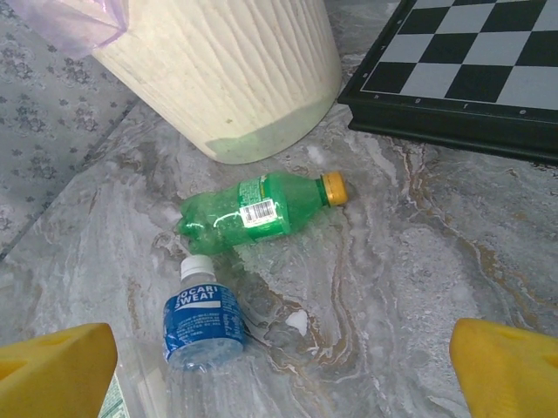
If the chessboard @ column 458, row 73 were pushed a little toward the right edge of the frame, would it get farther from the centre?
Answer: yes
Is a right pan the correct fix for the chessboard @ column 458, row 73 being off-centre?
Answer: yes
